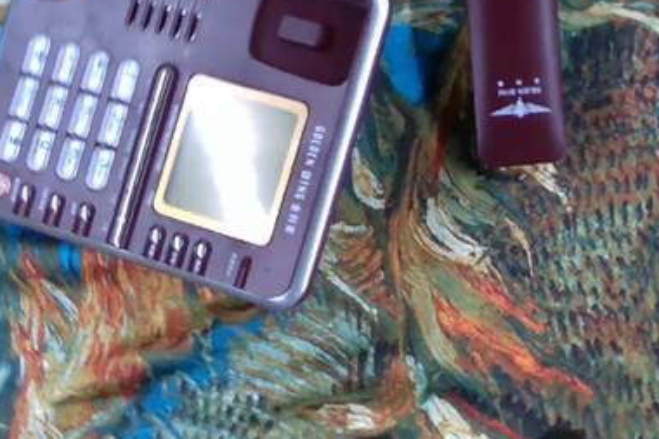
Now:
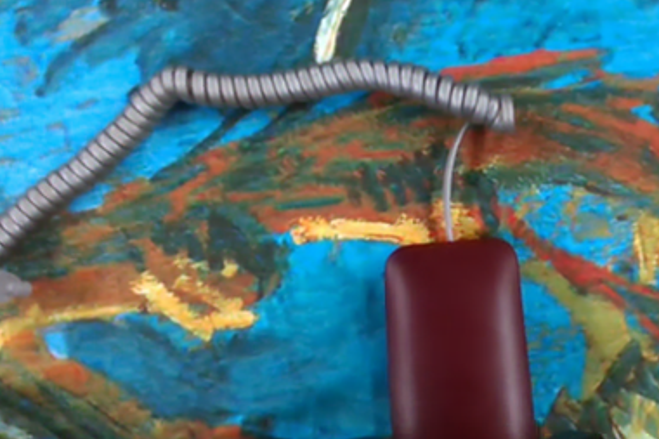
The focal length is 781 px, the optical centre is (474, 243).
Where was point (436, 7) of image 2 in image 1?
out of view
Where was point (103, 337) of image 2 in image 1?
out of view
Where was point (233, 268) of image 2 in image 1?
out of view
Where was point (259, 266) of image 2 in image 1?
out of view
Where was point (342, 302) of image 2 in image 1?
out of view
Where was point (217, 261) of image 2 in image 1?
out of view
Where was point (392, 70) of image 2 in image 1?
out of view
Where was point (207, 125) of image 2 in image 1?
out of view
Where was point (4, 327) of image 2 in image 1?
out of view
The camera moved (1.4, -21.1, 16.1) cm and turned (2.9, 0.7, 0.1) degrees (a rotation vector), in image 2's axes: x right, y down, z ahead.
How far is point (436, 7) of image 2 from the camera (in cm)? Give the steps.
Same point in image 1: out of view, so can't triangulate
Depth ≈ 29.5 cm
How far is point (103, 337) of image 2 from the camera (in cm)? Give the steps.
Same point in image 1: out of view, so can't triangulate
Depth ≈ 29.0 cm
